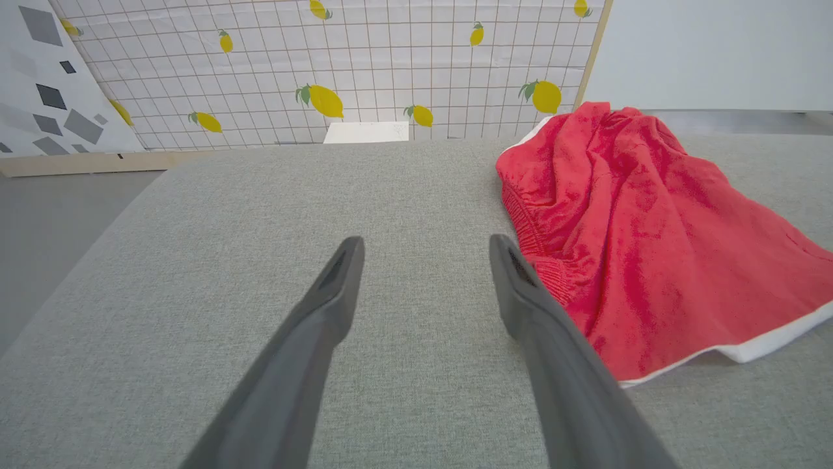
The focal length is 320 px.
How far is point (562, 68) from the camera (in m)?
0.81
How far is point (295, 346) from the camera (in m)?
0.07
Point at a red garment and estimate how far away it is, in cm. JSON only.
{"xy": [681, 272], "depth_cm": 20.2}
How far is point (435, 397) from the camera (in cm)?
18.0
